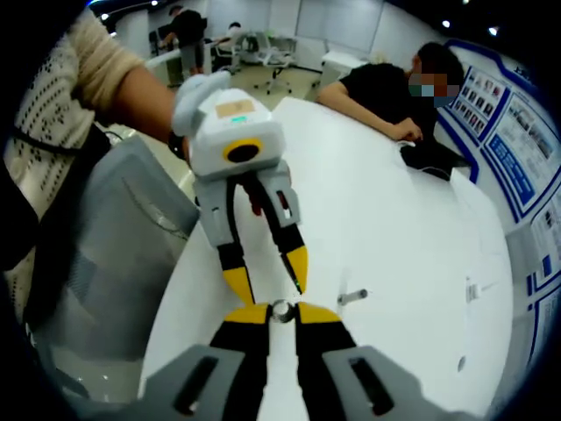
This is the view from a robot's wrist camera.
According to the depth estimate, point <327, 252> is 26 centimeters from the camera.
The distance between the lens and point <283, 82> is 237 centimeters.
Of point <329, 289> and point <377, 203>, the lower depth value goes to point <329, 289>.
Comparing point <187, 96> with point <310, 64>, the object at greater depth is point <310, 64>.
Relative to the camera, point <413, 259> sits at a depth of 27 centimeters.
